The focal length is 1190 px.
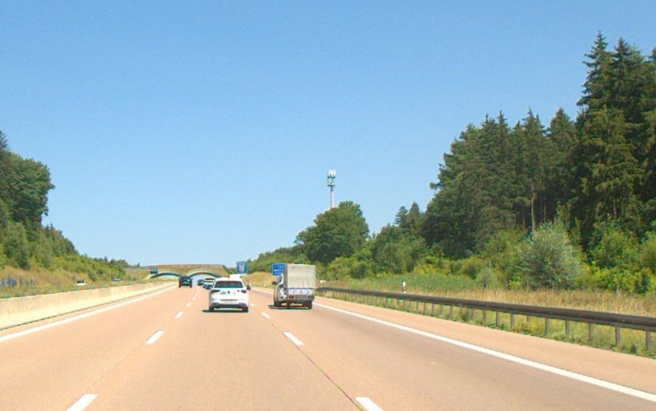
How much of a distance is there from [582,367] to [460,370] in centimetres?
227

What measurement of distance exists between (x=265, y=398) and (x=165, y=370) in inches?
179

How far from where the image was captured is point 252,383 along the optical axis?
17038 millimetres

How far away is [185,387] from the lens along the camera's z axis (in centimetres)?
1612

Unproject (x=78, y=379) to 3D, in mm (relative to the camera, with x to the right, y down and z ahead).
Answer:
(-3679, 2440, 17197)

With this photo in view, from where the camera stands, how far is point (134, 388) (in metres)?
16.0

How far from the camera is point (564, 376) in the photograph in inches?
729

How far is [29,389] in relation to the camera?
1567cm

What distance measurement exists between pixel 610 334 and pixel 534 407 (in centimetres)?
1573

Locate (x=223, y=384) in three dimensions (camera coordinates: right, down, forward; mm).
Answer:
(-1480, 2425, 16720)

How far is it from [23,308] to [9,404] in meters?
24.8

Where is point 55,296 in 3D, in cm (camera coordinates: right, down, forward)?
(-1063, 338, 4573)

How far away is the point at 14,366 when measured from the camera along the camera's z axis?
64.2 ft

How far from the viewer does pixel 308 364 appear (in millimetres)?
20889

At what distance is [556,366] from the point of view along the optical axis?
20.5m

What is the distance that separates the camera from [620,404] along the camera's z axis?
14.6 m
